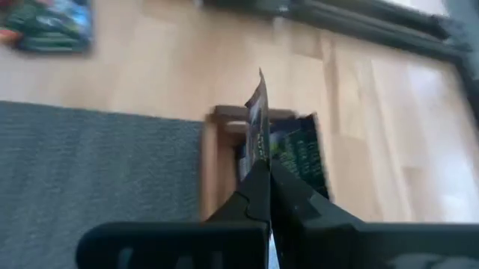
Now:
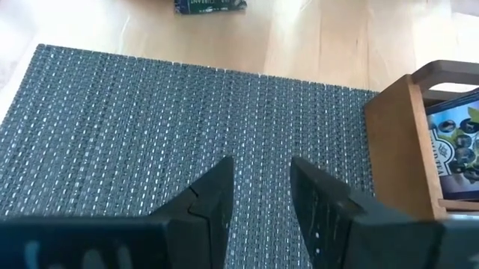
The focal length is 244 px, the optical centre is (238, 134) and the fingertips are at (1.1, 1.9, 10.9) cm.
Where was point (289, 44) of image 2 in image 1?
[138, 79]
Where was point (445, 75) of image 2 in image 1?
[227, 117]
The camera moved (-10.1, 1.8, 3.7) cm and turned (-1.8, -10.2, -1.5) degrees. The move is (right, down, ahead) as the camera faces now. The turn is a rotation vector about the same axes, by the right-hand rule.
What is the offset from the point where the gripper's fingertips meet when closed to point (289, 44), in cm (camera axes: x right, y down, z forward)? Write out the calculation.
In image 1: (138, 79)
Lens distortion: small
Corrected for the turn = (138, 79) rotated by (1.8, 10.2, 1.5) degrees = (187, 72)
Disparity in x = 187 − 289 = -102 px
Pixels from centre = 187 − 238 = -51 px
Depth = (focal length × move right − pixels from centre × move ahead) ÷ disparity = (244 × (-10.1) − (-51) × 3.7) ÷ (-102) = (-2464.4 − (-188.7)) ÷ (-102) = -2275.7 ÷ (-102) = 22.3 cm
Right of the camera = (x − centre x) × depth ÷ focal length = (289 − 238) × 22.3 ÷ 244 = 4.7 cm
Down from the camera = (y − centre y) × depth ÷ focal length = (44 − 134) × 22.3 ÷ 244 = -8.2 cm
From the fingertips = (right, down, depth) − fingertips = (4.7, -8.2, 22.3) − (1.1, 1.9, 10.9) = (3.6, -10.1, 11.4) cm
Would closing now pinch that exact spot? no
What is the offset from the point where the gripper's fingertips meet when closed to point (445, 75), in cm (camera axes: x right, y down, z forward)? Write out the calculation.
In image 1: (227, 117)
Lens distortion: small
Corrected for the turn = (227, 117) rotated by (1.8, 10.2, 1.5) degrees = (271, 109)
Disparity in x = 271 − 445 = -174 px
Pixels from centre = 271 − 238 = 33 px
Depth = (focal length × move right − pixels from centre × move ahead) ÷ disparity = (244 × (-10.1) − 33 × 3.7) ÷ (-174) = (-2464.4 − 122.1) ÷ (-174) = -2586.5 ÷ (-174) = 14.9 cm
Right of the camera = (x − centre x) × depth ÷ focal length = (445 − 238) × 14.9 ÷ 244 = 12.6 cm
Down from the camera = (y − centre y) × depth ÷ focal length = (75 − 134) × 14.9 ÷ 244 = -3.6 cm
From the fingertips = (right, down, depth) − fingertips = (12.6, -3.6, 14.9) − (1.1, 1.9, 10.9) = (11.5, -5.5, 4.0) cm
Would closing now pinch that exact spot? no
